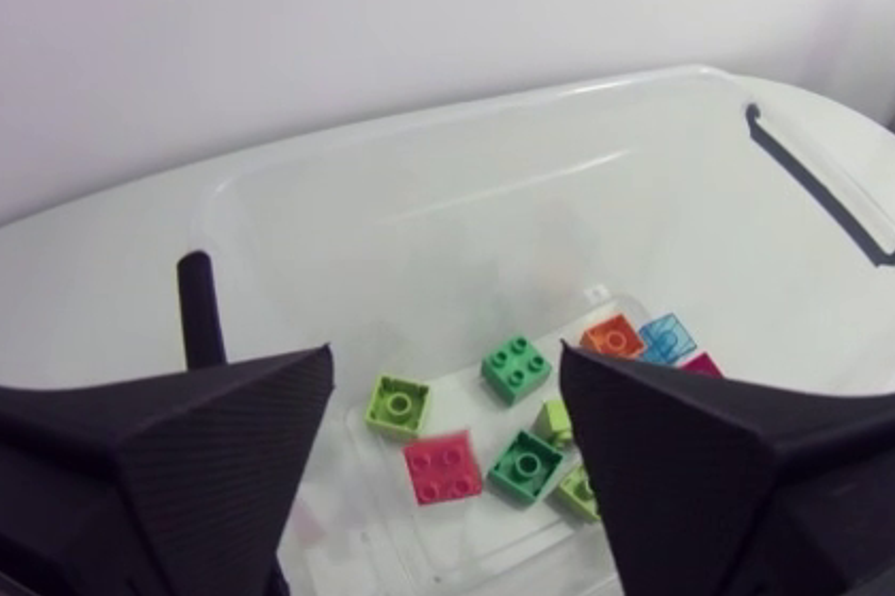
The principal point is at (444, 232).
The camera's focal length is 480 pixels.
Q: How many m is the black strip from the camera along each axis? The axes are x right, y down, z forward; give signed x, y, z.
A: (0.194, -0.021, 0.195)
